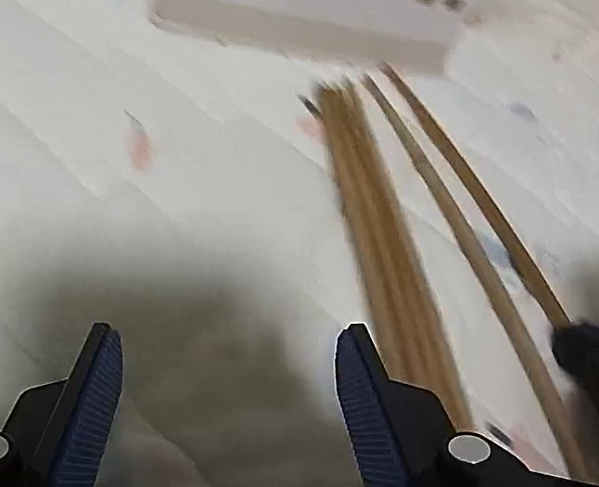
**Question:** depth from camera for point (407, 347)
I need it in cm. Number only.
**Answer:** 20.7

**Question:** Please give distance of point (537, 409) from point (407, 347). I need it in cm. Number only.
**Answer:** 6.6

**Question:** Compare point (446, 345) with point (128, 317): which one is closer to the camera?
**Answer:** point (128, 317)

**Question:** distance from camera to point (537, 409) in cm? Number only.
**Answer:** 21.4

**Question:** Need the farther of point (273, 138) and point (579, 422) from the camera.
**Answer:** point (273, 138)

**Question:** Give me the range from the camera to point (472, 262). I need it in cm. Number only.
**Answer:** 25.2

